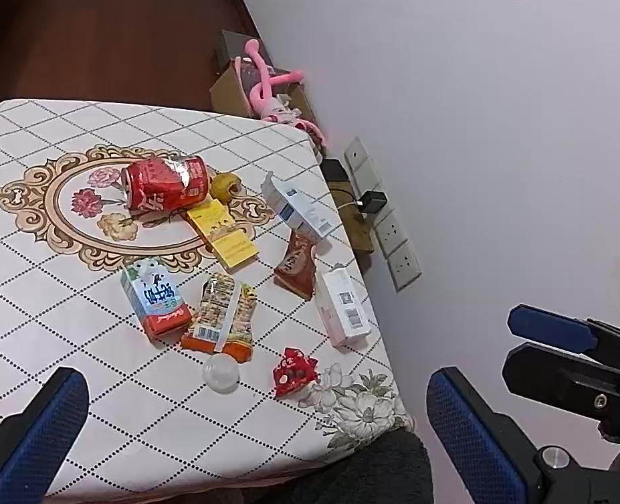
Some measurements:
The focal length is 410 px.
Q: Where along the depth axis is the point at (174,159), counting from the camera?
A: Close to 0.501 meters.
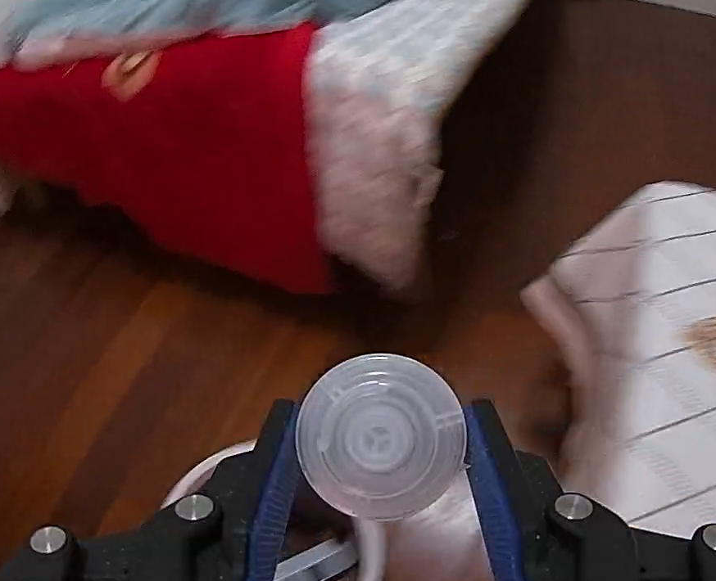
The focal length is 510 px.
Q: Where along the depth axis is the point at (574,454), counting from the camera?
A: Close to 0.437 meters.
